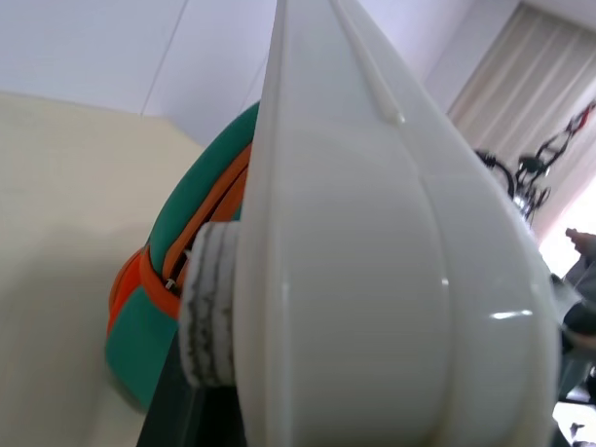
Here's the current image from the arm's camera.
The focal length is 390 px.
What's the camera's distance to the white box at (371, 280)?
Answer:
5.9 centimeters.
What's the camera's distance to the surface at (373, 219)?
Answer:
6.3 centimeters.
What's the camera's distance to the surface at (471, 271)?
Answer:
6.1 centimeters.
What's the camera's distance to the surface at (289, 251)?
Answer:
6.0 centimeters.
